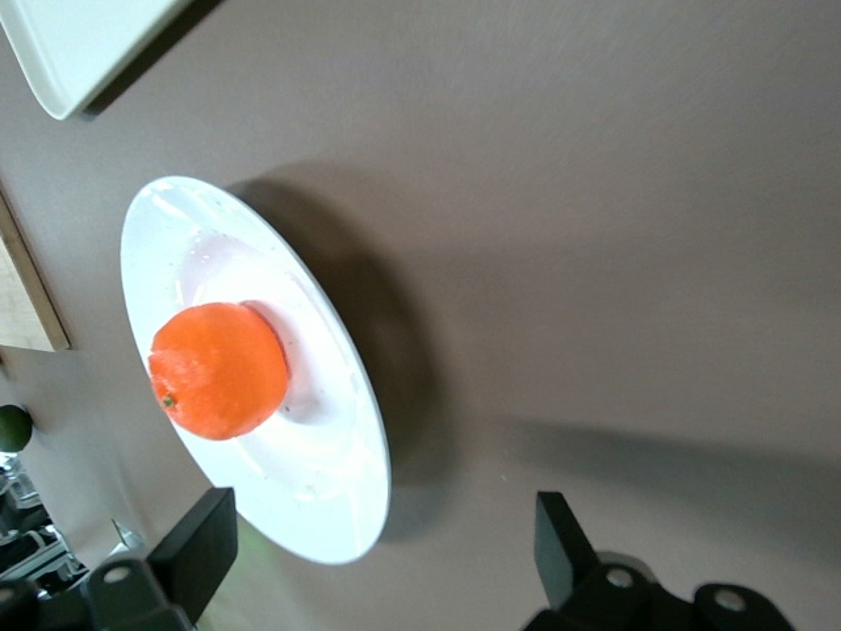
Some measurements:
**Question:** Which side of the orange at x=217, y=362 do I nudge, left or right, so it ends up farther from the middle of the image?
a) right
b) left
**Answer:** a

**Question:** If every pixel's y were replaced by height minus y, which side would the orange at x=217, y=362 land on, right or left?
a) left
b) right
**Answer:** a

